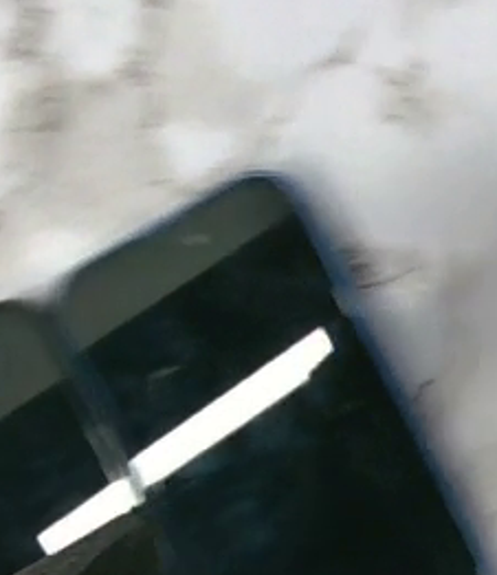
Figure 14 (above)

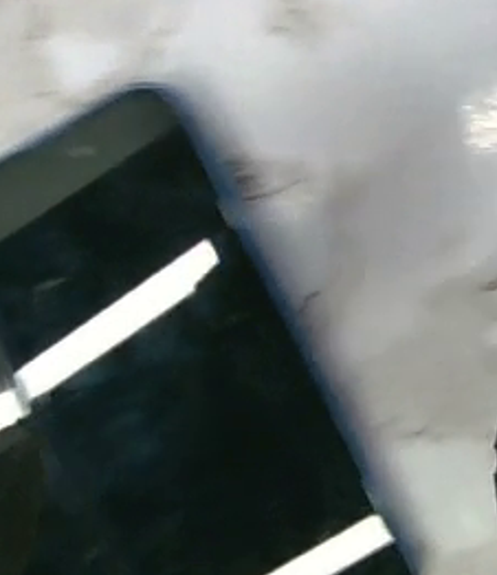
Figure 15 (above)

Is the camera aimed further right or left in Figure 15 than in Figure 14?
right
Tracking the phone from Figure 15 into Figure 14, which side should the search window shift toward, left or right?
right
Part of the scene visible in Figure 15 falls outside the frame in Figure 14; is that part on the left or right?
right
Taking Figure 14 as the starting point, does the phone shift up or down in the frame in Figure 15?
up
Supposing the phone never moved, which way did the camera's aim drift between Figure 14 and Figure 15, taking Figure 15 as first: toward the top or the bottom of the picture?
the top
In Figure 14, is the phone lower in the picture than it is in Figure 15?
yes
